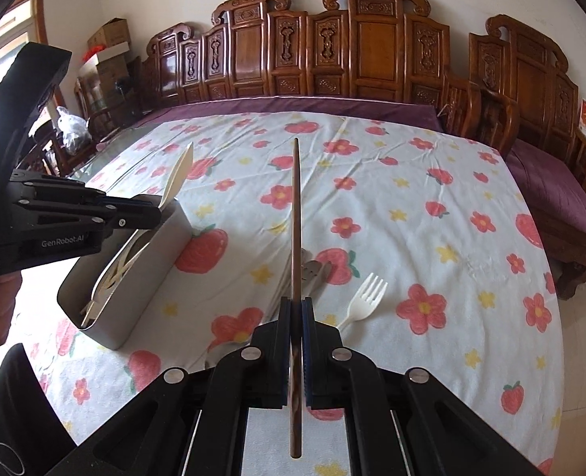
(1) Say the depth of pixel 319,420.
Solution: Estimated at 16.0 cm.
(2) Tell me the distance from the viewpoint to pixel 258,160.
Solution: Estimated at 44.3 cm.
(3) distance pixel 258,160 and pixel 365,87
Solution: Best guess: 90.2 cm.
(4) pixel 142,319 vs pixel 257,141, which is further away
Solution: Pixel 257,141 is further away.
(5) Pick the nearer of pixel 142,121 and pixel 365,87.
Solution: Pixel 365,87 is closer.
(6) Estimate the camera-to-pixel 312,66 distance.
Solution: Maybe 103.0 cm.
